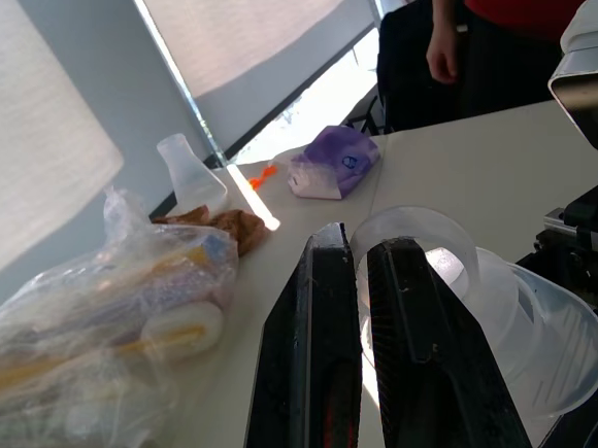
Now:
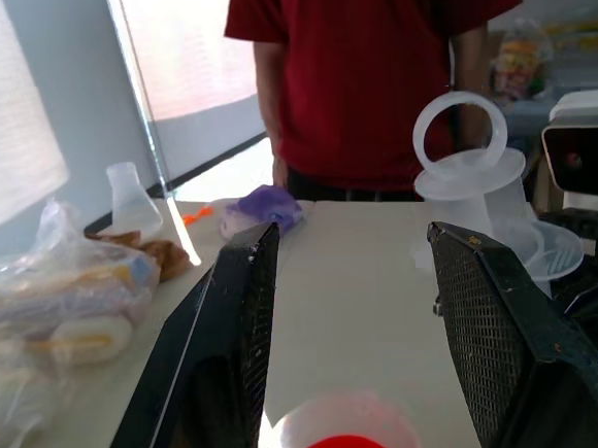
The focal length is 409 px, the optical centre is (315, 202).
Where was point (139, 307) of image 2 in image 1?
[224, 287]
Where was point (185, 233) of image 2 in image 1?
[254, 197]
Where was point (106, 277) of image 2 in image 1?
[182, 262]
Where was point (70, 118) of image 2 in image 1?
[110, 103]
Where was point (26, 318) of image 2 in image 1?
[110, 321]
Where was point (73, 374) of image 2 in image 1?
[172, 374]
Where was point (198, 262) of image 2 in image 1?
[275, 226]
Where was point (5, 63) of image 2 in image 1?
[32, 57]
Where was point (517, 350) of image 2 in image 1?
on the gripper
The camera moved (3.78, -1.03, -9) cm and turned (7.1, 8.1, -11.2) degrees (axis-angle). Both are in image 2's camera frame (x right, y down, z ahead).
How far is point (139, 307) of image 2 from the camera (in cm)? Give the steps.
Match in image 1: (224, 287)
Lens distortion: small
Corrected for the turn = (224, 287) rotated by (-7.1, -8.1, 11.2) degrees = (136, 320)
Disparity in y = 320 − 307 = 13 px
Pixels from centre = 320 − 202 = 118 px
Depth = (focal length × move down − pixels from centre × move ahead) / disparity = (409 × (-1.03) − 118 × (-9)) / 13 = (-421.27 − (-1062)) / 13 = 640.73 / 13 = 49.3 cm
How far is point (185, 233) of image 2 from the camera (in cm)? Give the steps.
Match in image 1: (254, 197)
Lens distortion: small
Corrected for the turn = (254, 197) rotated by (-7.1, -8.1, 11.2) degrees = (190, 230)
Disparity in x = 190 − 185 = 5 px, too small to triangulate
Estimated depth ≈ 73.6 cm
